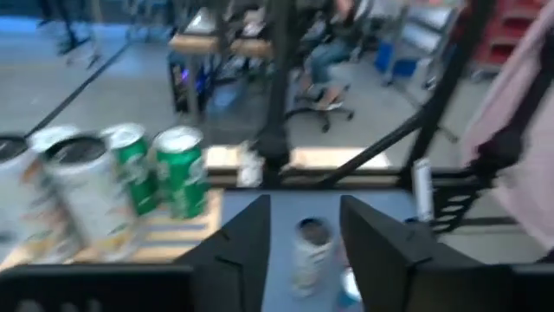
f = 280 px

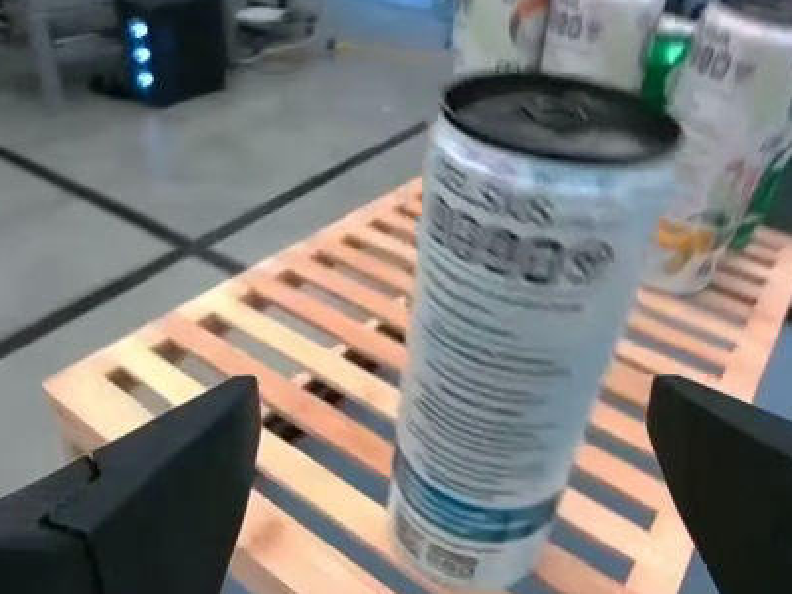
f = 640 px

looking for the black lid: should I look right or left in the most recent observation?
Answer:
right
